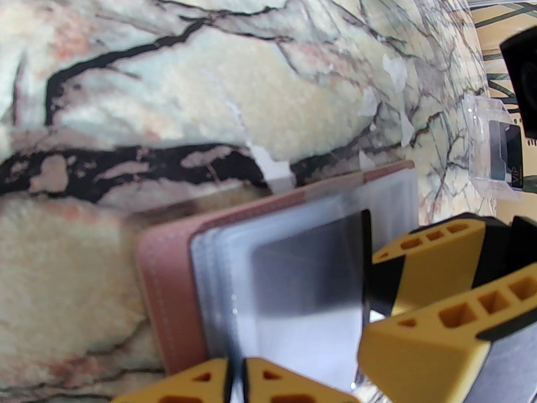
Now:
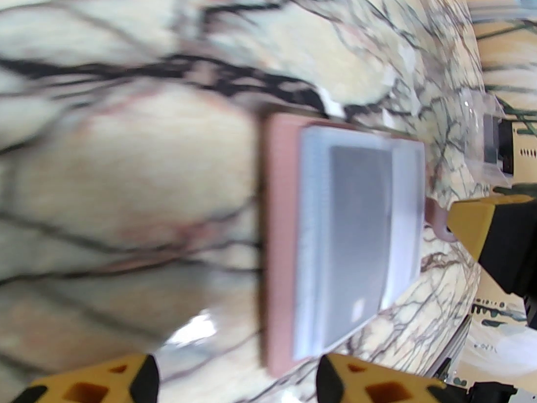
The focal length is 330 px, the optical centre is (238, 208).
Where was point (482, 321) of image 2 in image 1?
hidden
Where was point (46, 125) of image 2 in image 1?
out of view
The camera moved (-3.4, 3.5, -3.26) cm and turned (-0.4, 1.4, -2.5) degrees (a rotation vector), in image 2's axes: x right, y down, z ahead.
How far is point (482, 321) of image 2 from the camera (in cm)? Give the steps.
Match in image 1: hidden, so can't triangulate
Depth by eye ~ 56.8 cm
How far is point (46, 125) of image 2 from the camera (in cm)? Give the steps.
Match in image 1: out of view, so can't triangulate
Depth by eye ~ 7.4 cm
